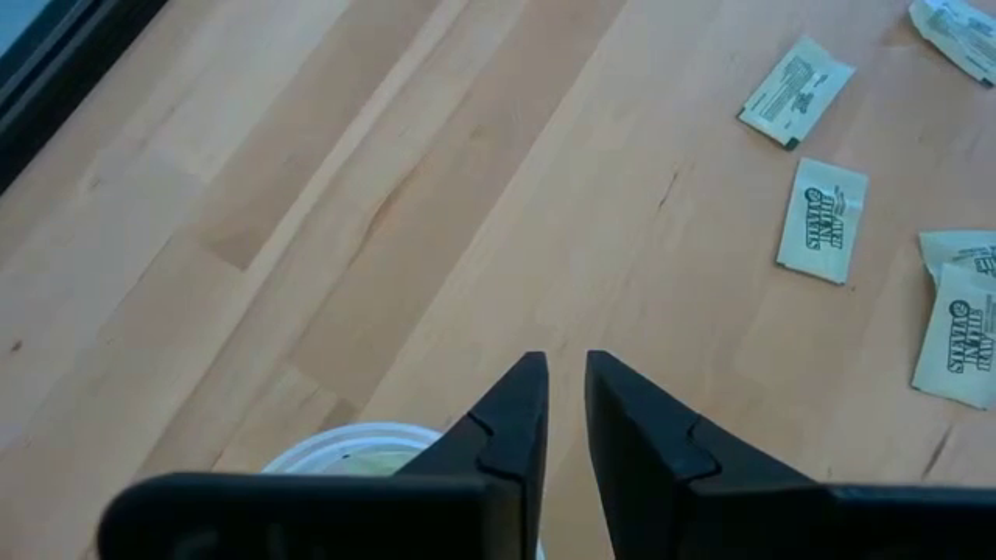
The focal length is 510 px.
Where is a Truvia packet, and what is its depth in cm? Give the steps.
Position in the image: (783, 109)
Edges: (771, 74), (821, 113)
Size in the image = √((821 - 771)² + (113 - 74)²) = 63 px
True size ≈ 3.4 cm
Depth = focal length · true size / size in the image = 510 · 3.4 / 63 = 27.5 cm
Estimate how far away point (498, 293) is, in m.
0.254
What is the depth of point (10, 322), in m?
0.259
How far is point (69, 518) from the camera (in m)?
0.236
